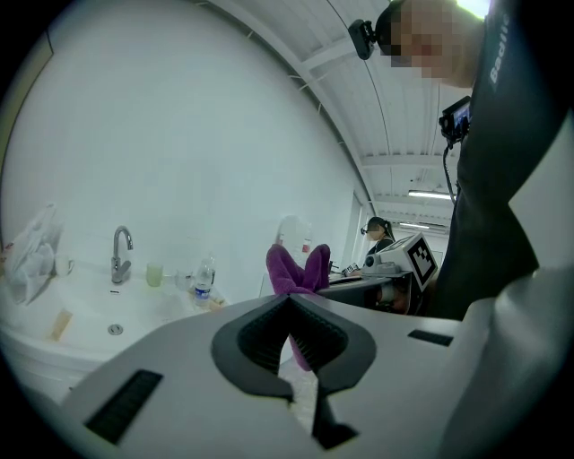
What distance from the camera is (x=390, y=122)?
4.233 feet

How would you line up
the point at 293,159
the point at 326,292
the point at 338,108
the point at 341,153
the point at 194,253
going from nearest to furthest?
the point at 326,292 < the point at 194,253 < the point at 293,159 < the point at 338,108 < the point at 341,153

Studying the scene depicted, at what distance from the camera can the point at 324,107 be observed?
1272 mm

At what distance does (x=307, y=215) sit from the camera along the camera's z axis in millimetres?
1387

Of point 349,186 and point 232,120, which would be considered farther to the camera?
point 349,186

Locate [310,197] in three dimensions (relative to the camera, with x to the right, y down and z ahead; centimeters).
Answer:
(24.9, -33.9, 140.2)

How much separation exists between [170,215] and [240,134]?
65.1 centimetres

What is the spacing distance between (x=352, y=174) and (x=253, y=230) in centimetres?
232.6

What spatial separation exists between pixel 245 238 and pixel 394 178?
335.1 centimetres

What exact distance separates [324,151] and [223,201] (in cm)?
141.1

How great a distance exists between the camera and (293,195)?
1.200 metres

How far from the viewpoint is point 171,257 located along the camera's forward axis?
564mm

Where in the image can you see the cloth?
(282, 268)

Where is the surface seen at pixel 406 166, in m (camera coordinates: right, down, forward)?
(2.080, -1.105, 1.780)

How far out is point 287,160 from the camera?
42.89 inches

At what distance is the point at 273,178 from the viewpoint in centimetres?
101.1

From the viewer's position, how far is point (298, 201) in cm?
125.7

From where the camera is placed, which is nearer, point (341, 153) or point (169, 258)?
point (169, 258)
